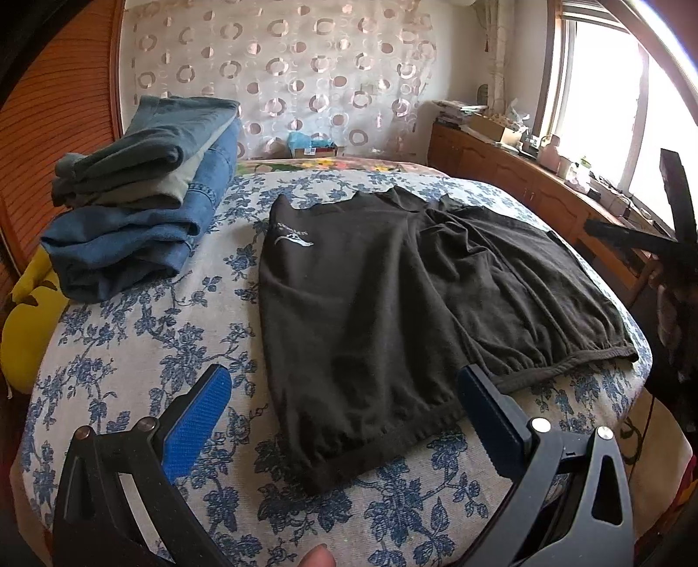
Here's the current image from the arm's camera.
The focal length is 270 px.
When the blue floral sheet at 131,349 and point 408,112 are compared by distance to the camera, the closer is the blue floral sheet at 131,349.
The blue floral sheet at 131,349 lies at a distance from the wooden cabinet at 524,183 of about 175.0 centimeters.
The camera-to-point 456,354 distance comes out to 15.4 centimeters.
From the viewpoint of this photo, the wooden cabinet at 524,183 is 121.5 centimeters away.
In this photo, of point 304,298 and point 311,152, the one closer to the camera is point 304,298.
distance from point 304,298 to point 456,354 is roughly 10.7 centimeters
